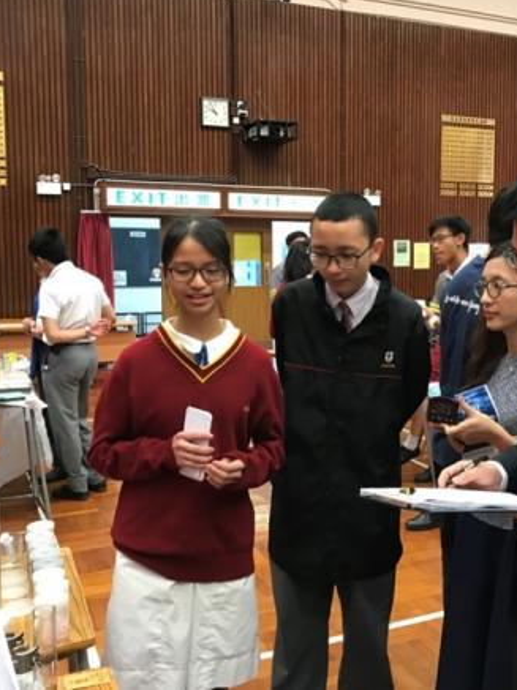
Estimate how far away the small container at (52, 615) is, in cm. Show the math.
Endpoints: (57, 585), (55, 646)
Real span: about 13.6 cm
Span in pixels = sqrt((57 - 55)^2 + (646 - 585)^2) = 61 px
Focal length: about 760 px
Distance from the camera = focal length * real span / span in pixels = 760 * 13.6 / 61 = 169.4 cm
